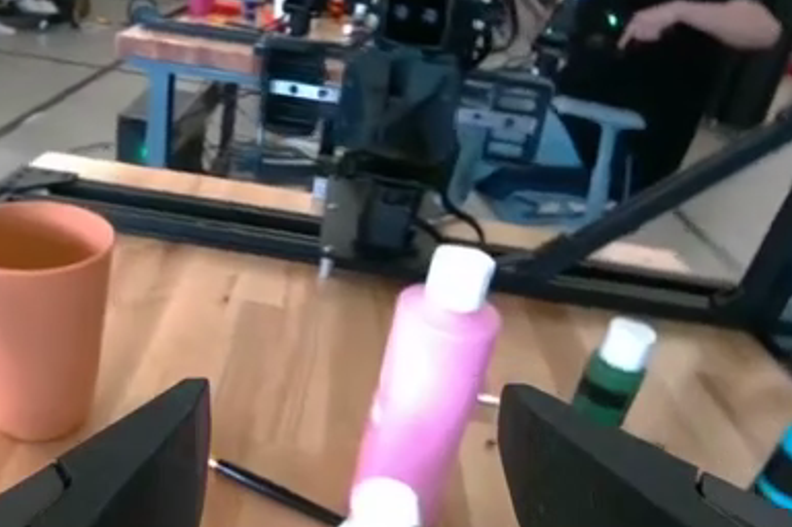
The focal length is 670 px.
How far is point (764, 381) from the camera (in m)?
0.561
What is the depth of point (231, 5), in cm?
188.3
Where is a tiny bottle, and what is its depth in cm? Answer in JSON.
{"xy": [616, 365], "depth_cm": 40.2}
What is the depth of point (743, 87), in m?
4.799
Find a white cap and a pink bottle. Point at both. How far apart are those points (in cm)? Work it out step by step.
White cap: at (461, 270), depth ≈ 29.9 cm
Pink bottle: at (447, 320), depth ≈ 30.2 cm
Gap in the image plane ≈ 2.3 cm
Depth gap = 30.2 - 29.9 = 0.3 cm
Straight-line distance = √(gap in the image plane² + depth gap²) = √(2.3² + 0.3²) = 2.3 cm
